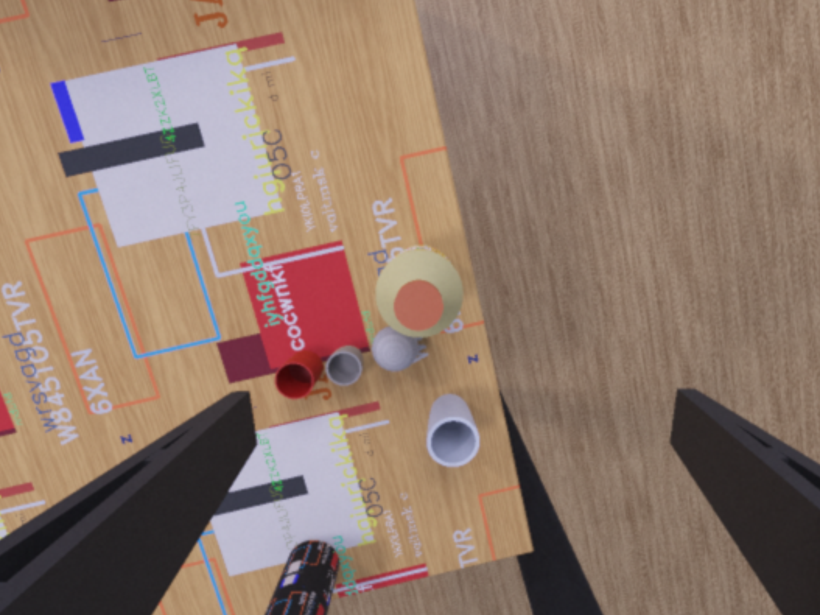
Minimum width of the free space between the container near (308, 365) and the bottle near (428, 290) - 9.5 cm
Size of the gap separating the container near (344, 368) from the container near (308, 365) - 0.9 cm
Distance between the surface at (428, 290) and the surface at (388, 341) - 14.7 cm
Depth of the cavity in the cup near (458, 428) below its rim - 6.1 cm
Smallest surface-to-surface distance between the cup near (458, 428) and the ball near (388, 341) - 4.7 cm
